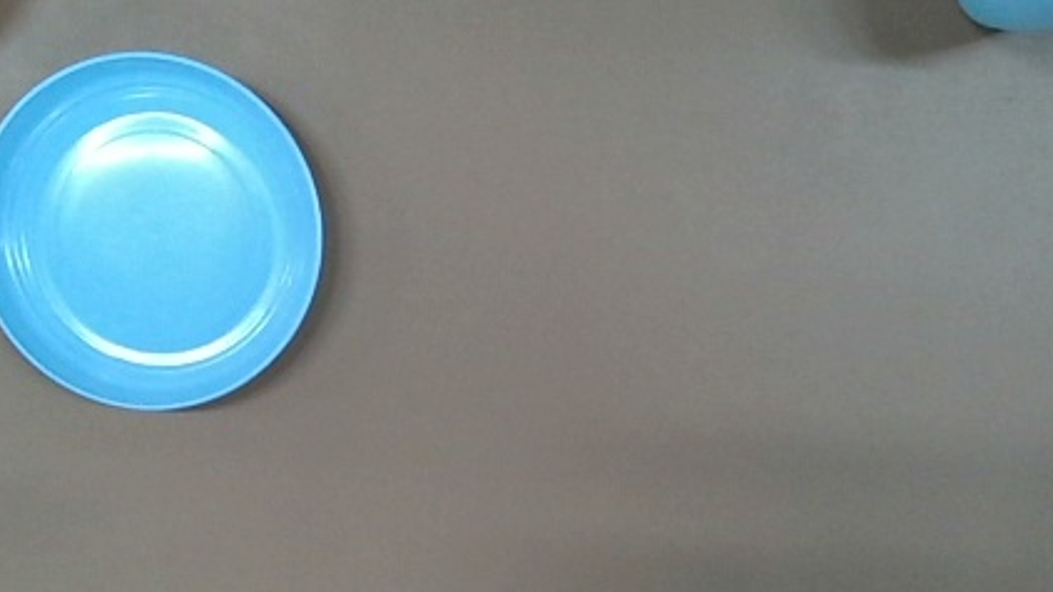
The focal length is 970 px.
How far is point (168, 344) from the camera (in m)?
0.56
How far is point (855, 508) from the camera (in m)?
0.56
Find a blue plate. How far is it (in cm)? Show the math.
Position in the image: (145, 230)
Edge pixels: (148, 53), (148, 409)
Span in pixels = 409 - 53 = 356 px
Actual span ~ 19.8 cm
Distance from the camera = focal length * actual span / span in pixels = 970 * 19.8 / 356 = 53.9 cm
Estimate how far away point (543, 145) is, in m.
0.54
